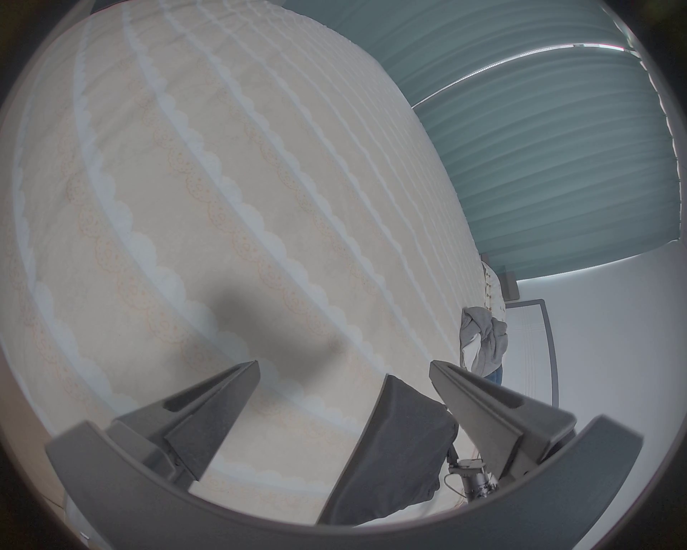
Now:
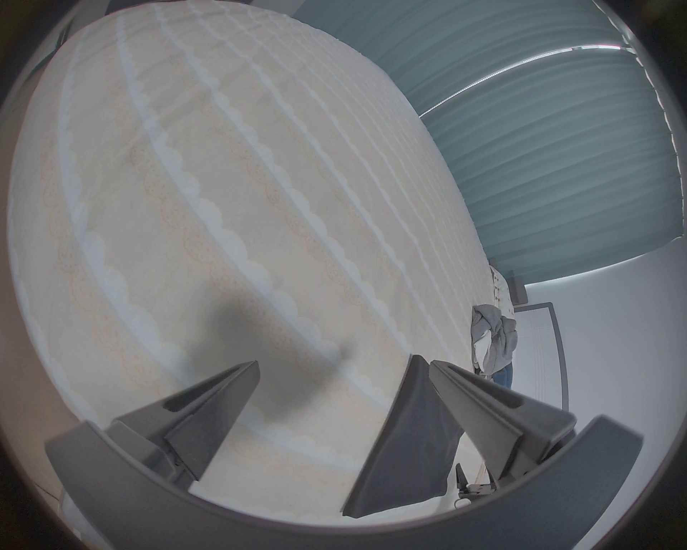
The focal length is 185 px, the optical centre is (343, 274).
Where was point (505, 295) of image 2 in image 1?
[497, 292]
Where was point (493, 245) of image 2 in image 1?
[486, 240]
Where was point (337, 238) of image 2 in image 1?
[298, 259]
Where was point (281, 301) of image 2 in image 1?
[228, 343]
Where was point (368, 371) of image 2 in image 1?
[336, 402]
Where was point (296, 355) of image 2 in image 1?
[250, 397]
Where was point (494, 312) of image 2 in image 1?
[484, 315]
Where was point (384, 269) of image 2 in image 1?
[359, 287]
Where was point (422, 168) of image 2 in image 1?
[411, 163]
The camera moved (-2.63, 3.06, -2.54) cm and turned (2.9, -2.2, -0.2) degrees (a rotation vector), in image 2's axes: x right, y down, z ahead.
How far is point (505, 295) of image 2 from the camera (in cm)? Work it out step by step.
Match in image 1: (497, 292)
Lens distortion: too large to triangulate
Depth by eye ~ 96.8 cm
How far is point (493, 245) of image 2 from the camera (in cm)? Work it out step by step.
Match in image 1: (486, 240)
Lens distortion: too large to triangulate
Depth by eye ~ 134.1 cm
